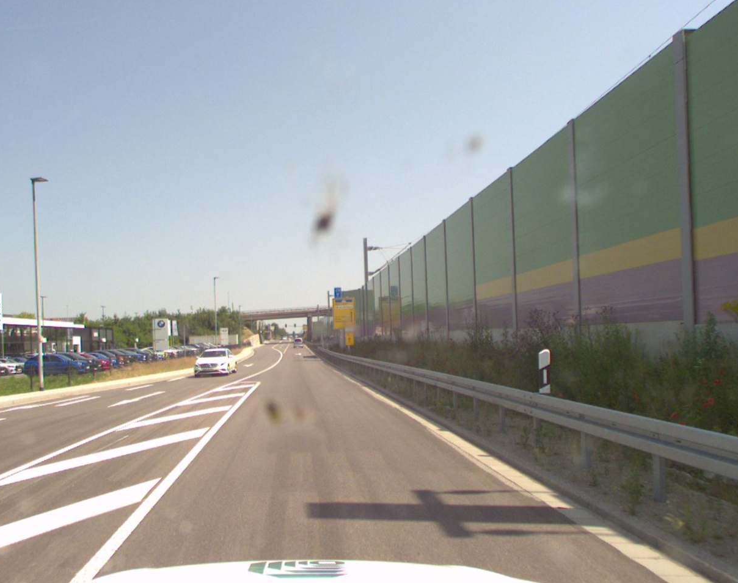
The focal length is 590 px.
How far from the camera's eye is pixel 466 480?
6.40 meters

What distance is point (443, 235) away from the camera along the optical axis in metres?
25.5

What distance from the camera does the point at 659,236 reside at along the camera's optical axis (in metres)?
11.2

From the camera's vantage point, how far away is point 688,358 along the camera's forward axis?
8.67 meters

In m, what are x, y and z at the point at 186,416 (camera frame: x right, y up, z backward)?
(-3.90, -2.60, -11.95)

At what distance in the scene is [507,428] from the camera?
9841mm

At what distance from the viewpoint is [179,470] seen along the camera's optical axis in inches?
260

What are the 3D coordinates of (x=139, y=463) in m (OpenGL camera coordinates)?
(-2.91, -2.13, -7.00)

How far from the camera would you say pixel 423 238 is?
29.0 metres

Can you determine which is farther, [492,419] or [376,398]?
[376,398]

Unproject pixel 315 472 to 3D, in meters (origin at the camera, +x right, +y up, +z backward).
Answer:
(-0.65, -2.05, -6.61)

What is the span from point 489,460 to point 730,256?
16.0 feet

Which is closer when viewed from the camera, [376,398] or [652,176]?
[652,176]

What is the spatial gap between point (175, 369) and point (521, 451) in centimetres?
3234

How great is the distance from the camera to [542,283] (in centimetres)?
1590

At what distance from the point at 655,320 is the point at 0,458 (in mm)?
10886

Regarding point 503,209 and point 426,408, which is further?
point 503,209

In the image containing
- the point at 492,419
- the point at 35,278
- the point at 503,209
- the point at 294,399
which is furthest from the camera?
the point at 35,278

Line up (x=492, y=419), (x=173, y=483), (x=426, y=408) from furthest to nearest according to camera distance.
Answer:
(x=426, y=408) → (x=492, y=419) → (x=173, y=483)

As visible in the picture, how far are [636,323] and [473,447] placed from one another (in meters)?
5.03

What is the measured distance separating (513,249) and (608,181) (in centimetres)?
512

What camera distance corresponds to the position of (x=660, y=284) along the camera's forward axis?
11.1 meters

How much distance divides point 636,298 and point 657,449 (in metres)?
6.94
